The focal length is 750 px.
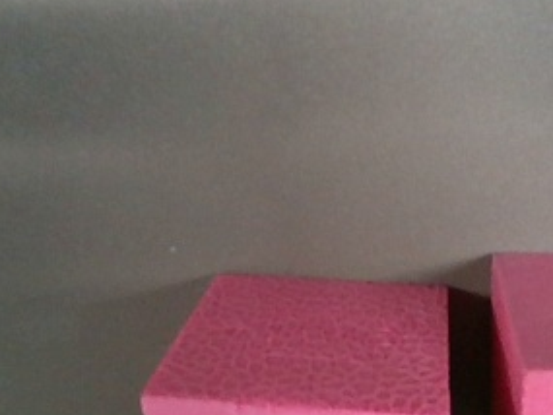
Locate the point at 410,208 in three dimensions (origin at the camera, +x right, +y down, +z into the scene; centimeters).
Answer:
(3.4, 0.0, 18.5)

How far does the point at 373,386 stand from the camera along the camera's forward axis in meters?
0.145

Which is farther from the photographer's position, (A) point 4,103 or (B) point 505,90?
(A) point 4,103

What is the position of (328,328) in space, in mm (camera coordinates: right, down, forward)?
(12, 27, 168)

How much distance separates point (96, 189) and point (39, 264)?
2.9 cm

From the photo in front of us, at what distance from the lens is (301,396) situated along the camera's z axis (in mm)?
142

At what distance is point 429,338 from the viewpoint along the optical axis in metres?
0.164

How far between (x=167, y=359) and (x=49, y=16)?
3.55 inches

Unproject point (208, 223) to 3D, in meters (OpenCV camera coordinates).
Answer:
(-0.017, 0.004, 0.197)

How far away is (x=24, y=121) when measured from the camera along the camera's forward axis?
198 mm

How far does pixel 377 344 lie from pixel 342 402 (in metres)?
0.024

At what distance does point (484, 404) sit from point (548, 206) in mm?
57

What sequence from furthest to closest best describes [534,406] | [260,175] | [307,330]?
[260,175] → [307,330] → [534,406]

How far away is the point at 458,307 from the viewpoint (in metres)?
0.190

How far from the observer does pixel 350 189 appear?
18.7 cm

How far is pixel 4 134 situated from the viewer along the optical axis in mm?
201

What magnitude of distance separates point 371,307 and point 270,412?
48 mm

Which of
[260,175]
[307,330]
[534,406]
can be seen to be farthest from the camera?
[260,175]

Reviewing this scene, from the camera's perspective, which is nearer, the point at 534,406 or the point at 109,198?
the point at 534,406

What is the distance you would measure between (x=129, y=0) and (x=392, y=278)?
94 mm

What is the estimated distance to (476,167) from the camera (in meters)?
0.179

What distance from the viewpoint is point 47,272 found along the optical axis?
210mm
